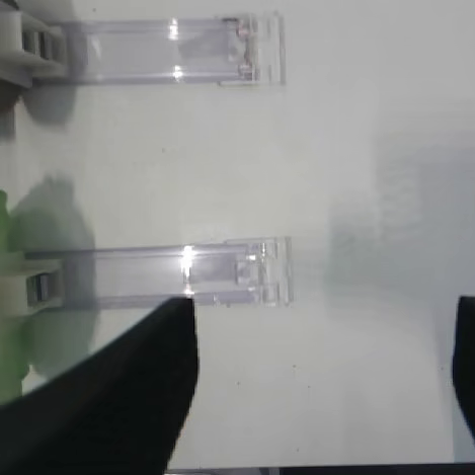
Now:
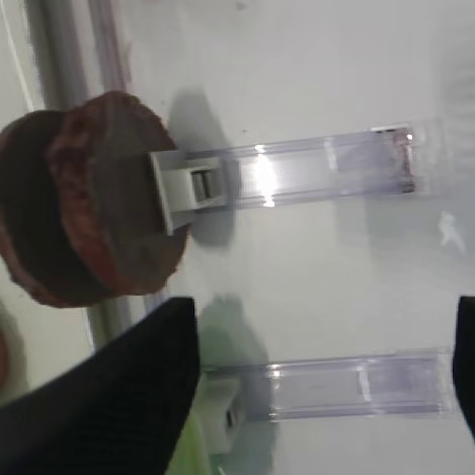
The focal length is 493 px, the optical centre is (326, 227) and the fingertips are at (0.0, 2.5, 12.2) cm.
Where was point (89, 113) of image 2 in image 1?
out of view
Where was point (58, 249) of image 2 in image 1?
out of view
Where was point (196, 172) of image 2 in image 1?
[33, 29]
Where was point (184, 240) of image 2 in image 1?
[14, 101]
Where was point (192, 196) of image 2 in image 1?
[19, 41]
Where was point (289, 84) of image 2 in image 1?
out of view
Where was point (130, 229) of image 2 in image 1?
out of view
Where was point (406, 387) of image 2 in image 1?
[233, 276]
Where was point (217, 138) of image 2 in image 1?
[66, 13]
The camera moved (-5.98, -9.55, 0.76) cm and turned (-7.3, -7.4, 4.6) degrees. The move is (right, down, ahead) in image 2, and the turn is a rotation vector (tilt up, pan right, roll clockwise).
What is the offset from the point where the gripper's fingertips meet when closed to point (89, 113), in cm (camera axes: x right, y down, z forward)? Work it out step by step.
In image 1: out of view, so can't triangulate
Estimated depth ≈ 19.6 cm
Right of the camera = (x - centre x) * depth / focal length = (89 - 326) * 19.6 / 493 = -9.4 cm
Down from the camera = (y - centre y) * depth / focal length = (113 - 227) * 19.6 / 493 = -4.5 cm
Offset = (right, down, depth) - fingertips = (-9.4, -4.5, 19.6) - (0.0, 2.5, 12.2) = (-9.4, -7.0, 7.4) cm
Would closing now pinch that exact spot? no
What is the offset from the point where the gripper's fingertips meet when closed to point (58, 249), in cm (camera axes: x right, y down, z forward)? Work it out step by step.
In image 1: out of view, so can't triangulate
Estimated depth ≈ 21.2 cm
Right of the camera = (x - centre x) * depth / focal length = (58 - 326) * 21.2 / 493 = -11.5 cm
Down from the camera = (y - centre y) * depth / focal length = (249 - 227) * 21.2 / 493 = 0.9 cm
Offset = (right, down, depth) - fingertips = (-11.5, 0.9, 21.2) - (0.0, 2.5, 12.2) = (-11.5, -1.6, 9.0) cm
Would closing now pinch that exact spot? no
